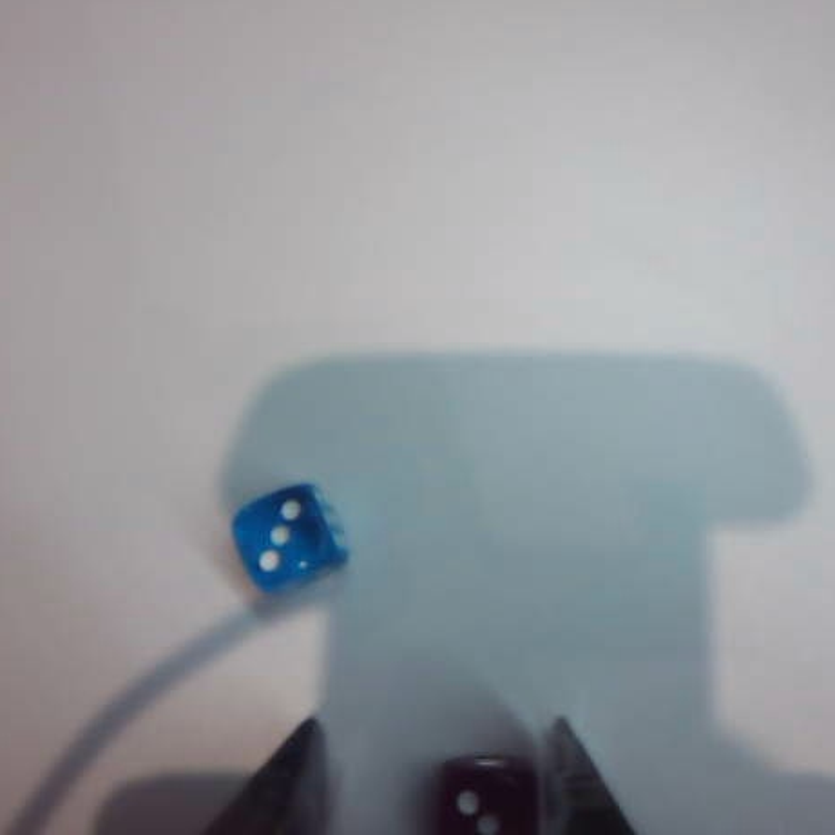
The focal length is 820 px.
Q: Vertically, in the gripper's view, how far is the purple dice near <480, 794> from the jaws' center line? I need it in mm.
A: 14 mm down
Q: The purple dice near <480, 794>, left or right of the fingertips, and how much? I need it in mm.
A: 5 mm to the right
